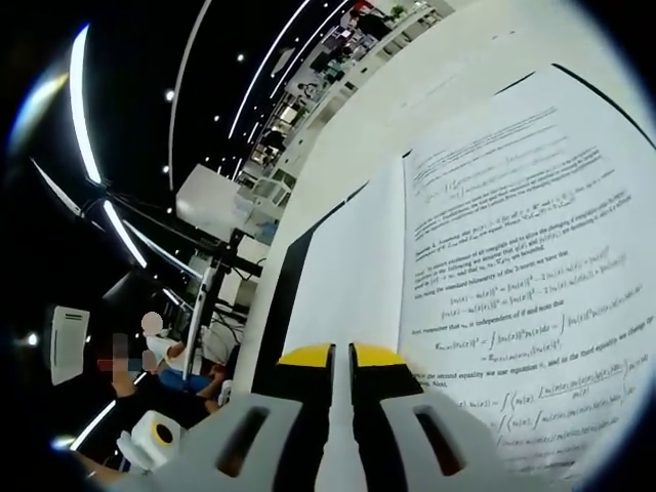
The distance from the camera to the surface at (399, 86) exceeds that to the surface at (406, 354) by 8.7 inches.
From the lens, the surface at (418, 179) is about 6.0 inches away.
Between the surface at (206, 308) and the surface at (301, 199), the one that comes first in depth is the surface at (206, 308).
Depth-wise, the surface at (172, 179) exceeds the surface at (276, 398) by 123.4 inches.
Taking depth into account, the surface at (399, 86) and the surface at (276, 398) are 18.8 inches apart.
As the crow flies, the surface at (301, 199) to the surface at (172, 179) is 170.6 inches.
